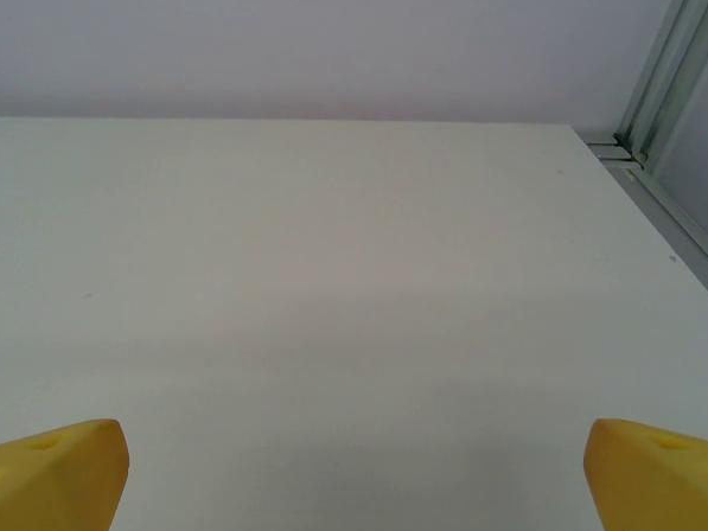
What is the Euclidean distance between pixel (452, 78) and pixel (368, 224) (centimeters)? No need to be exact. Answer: ~23 cm
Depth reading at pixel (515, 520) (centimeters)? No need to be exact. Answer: ~18 cm
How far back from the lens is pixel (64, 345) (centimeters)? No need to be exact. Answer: ~24 cm
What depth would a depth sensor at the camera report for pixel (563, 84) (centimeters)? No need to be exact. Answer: ~46 cm
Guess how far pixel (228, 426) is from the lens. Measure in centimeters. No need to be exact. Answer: ~20 cm
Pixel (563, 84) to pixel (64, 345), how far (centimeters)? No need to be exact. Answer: ~48 cm
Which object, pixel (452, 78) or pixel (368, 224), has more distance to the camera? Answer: pixel (452, 78)
